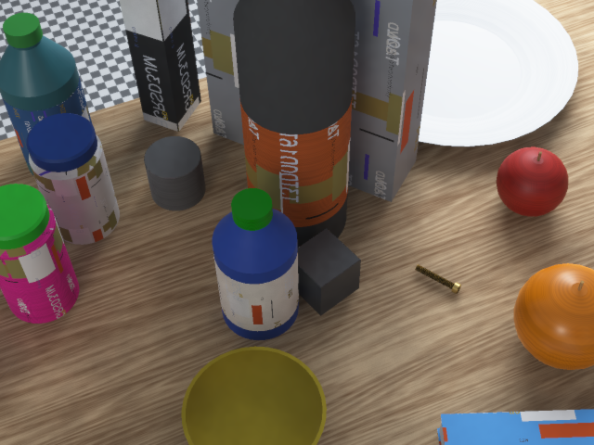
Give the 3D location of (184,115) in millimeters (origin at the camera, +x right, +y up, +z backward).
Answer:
(-111, 106, -911)

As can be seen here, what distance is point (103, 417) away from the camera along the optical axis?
0.73 m

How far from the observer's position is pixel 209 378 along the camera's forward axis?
725mm

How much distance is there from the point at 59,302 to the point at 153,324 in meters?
0.08

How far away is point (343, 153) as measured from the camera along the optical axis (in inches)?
29.41

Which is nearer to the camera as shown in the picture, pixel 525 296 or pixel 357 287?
pixel 525 296

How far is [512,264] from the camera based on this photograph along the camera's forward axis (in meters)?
0.81

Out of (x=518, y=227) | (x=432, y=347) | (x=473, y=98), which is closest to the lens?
(x=432, y=347)

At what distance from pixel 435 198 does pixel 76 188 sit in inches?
12.78

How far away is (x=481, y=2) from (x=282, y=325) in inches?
18.13

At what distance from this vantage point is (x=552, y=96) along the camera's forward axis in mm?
912

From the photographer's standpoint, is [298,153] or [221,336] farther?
[221,336]

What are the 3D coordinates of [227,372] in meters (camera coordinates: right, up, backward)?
(-0.055, -0.119, -0.732)

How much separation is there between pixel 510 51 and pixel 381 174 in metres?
0.25

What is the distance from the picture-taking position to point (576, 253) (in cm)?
81.7

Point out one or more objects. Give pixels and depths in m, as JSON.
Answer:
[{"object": "cylinder", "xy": [174, 172], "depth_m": 0.819}, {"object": "jar", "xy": [33, 258], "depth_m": 0.707}]

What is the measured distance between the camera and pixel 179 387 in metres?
0.74

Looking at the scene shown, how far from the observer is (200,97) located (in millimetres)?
932
